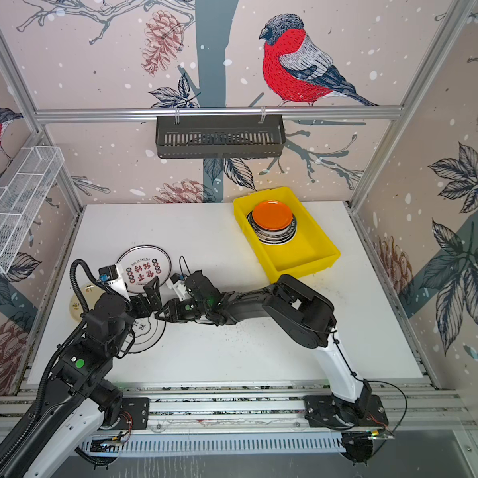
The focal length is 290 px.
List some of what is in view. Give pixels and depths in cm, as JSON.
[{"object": "orange plate", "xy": [269, 216], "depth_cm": 112.8}, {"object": "black round plate", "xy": [285, 234], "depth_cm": 108.5}, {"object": "yellow plastic bin", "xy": [311, 250], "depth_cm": 110.3}]
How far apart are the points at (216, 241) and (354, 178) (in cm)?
64.2
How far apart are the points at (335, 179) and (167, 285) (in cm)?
82.6
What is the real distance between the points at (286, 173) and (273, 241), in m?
0.307
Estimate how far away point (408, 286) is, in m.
0.958
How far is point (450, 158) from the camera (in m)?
0.779
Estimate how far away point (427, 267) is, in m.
0.869
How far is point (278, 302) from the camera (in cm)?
57.1
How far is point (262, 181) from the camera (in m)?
1.221
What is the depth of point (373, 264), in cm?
107.2
